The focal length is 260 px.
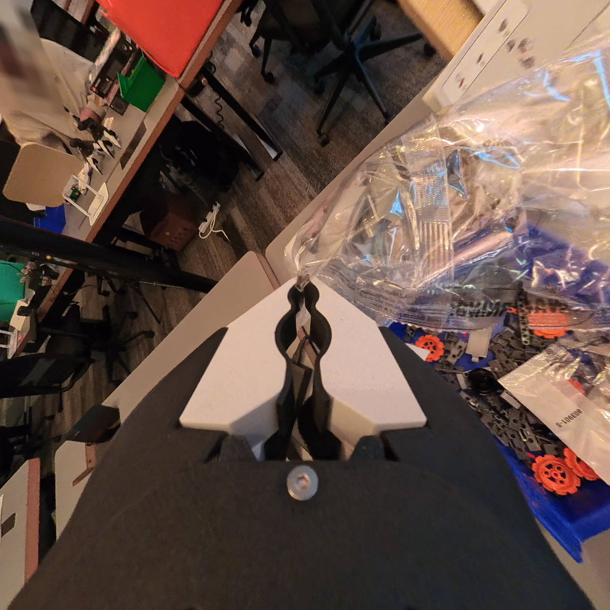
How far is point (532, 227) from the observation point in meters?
0.120

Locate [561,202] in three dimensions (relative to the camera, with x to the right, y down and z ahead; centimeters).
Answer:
(11.8, -4.7, 11.8)

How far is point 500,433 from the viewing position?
328 mm

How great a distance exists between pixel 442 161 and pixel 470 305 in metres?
0.074

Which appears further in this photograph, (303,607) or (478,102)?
(478,102)

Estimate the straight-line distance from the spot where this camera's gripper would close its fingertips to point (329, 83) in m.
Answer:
1.964

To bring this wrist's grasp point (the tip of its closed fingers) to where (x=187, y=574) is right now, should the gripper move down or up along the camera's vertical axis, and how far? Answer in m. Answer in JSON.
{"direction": "down", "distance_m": 0.056}

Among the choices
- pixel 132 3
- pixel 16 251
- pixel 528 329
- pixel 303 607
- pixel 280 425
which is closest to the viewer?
pixel 303 607

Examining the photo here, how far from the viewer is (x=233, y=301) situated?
610 millimetres

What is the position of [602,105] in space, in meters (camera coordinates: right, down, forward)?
(0.133, -0.089, 0.114)

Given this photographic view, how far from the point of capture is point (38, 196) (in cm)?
134.9

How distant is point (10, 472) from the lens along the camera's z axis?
2.911 m

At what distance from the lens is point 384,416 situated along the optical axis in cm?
6.5

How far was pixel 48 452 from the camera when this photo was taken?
9.601ft

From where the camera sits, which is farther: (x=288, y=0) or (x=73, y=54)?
(x=73, y=54)

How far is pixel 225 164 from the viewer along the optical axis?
186.2 cm

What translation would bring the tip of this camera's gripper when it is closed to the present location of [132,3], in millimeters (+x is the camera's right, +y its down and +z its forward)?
(-629, -1083, 782)

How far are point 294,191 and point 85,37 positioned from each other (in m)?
2.731

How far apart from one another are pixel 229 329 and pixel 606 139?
18.2 centimetres

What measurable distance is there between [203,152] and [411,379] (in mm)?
2185

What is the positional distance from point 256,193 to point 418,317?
6.164ft

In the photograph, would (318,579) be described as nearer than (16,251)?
Yes

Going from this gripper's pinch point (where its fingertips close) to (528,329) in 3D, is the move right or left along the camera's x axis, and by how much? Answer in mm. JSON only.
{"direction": "right", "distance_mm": 289}

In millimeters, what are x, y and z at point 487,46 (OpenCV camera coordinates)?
(136, -194, 192)

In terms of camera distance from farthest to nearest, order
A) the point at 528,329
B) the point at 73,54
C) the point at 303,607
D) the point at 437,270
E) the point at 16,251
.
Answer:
1. the point at 73,54
2. the point at 16,251
3. the point at 528,329
4. the point at 437,270
5. the point at 303,607

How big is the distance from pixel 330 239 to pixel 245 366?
8.2 cm

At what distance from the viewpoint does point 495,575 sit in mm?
39
